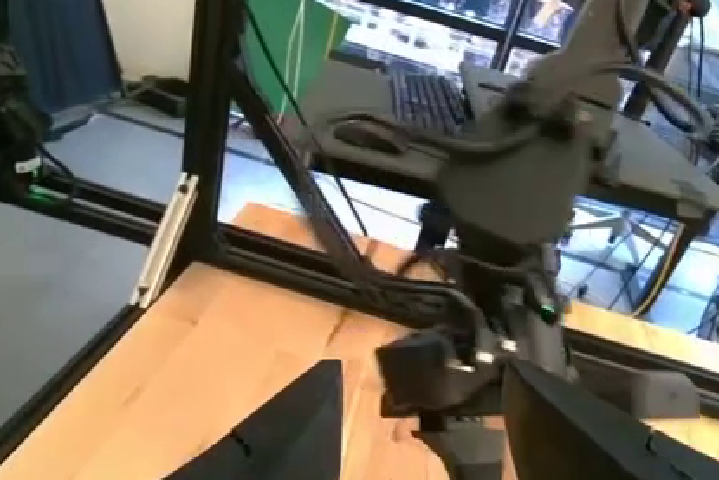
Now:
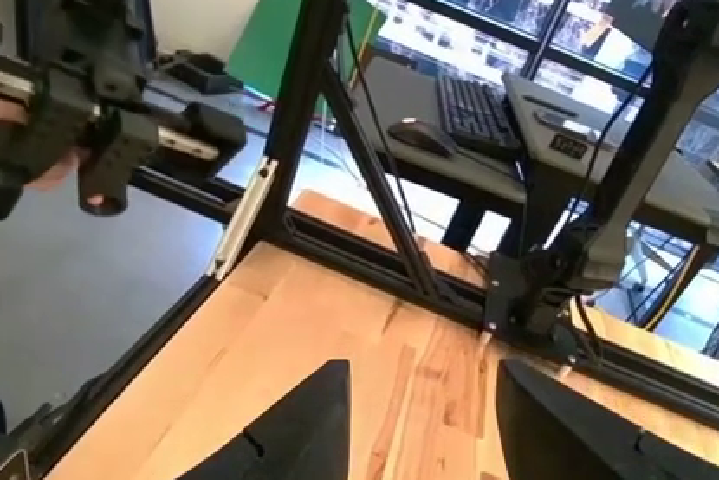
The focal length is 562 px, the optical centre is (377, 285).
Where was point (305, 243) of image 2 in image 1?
[241, 259]
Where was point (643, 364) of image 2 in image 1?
[617, 351]
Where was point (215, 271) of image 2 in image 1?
[139, 299]
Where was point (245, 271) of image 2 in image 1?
[173, 296]
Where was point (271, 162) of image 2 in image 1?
[190, 177]
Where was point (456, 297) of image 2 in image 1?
[407, 300]
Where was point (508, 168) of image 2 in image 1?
hidden
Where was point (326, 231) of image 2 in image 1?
[265, 244]
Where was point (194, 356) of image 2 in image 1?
[109, 394]
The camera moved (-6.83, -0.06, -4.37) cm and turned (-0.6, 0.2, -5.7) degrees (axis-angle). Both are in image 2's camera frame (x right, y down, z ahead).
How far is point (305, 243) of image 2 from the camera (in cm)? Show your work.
Match in image 1: (241, 259)
Lens distortion: small
With the camera's turn undone = (241, 259) rotated by (0.6, -0.2, 5.7) degrees = (242, 240)
Parallax in x = 242 − 305 = -63 px
Pixels from centre = 242 − 377 = -135 px
Depth = (focal length × move right − pixels from centre × move ahead) / parallax = (562 × (-6.83) − (-135) × (-4.37)) / (-63) = (-3838.46 − 589.95) / (-63) = -4428.41 / (-63) = 70.3 cm
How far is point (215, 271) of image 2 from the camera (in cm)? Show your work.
Match in image 1: (139, 299)
Lens distortion: small
With the camera's turn undone = (139, 299) rotated by (0.6, -0.2, 5.7) degrees = (137, 269)
Parallax in x = 137 − 215 = -78 px
Pixels from centre = 137 − 377 = -240 px
Depth = (focal length × move right − pixels from centre × move ahead) / parallax = (562 × (-6.83) − (-240) × (-4.37)) / (-78) = (-3838.46 − 1048.8) / (-78) = -4887.26 / (-78) = 62.7 cm
